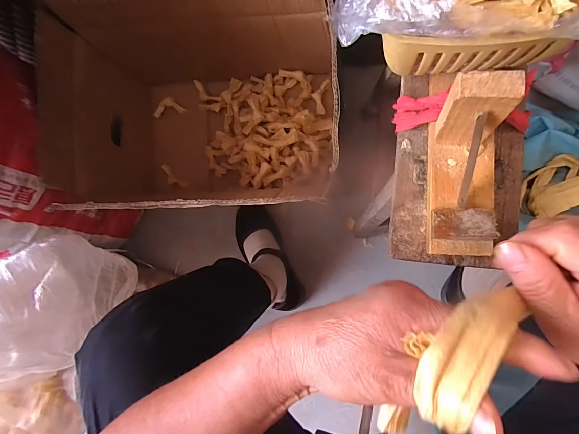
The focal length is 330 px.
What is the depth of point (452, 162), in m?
0.232
